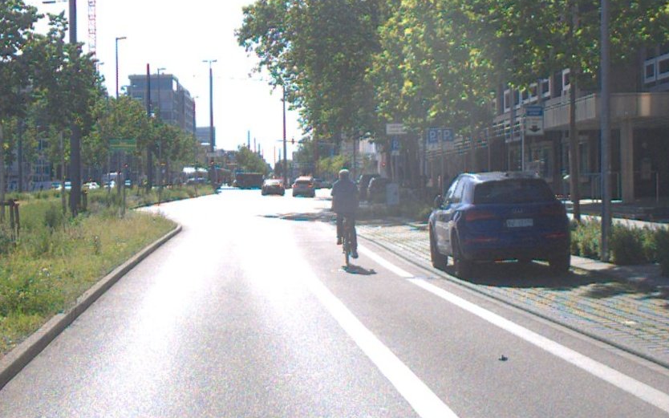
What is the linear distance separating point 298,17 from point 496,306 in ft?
174

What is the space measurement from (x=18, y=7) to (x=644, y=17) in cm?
1231

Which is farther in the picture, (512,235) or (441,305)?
(512,235)

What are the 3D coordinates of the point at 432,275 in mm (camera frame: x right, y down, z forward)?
(1795, 1159, 24009)

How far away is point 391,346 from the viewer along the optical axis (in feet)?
42.3

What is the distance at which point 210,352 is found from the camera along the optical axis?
12291 millimetres

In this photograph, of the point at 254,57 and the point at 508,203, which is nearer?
the point at 508,203

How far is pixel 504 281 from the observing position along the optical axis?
21.5 meters

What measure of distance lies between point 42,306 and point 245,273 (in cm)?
929

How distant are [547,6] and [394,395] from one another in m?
17.5

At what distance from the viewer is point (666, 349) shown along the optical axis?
40.5 ft

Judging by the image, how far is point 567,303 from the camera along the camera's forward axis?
17291mm

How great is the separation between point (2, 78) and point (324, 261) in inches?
300

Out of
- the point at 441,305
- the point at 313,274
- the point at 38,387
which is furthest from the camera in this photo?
the point at 313,274

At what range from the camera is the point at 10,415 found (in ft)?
28.8

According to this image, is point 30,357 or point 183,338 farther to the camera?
point 183,338

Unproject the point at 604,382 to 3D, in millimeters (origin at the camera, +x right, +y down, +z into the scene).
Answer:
(2157, 1326, 10662)

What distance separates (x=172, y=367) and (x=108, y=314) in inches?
183

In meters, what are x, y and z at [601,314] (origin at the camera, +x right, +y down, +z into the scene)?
(3.16, 1.19, 15.77)

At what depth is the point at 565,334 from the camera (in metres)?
14.1

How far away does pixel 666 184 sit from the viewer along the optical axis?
2068 inches

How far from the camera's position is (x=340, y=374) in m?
10.9

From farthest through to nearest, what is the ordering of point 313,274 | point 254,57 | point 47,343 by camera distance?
point 254,57
point 313,274
point 47,343
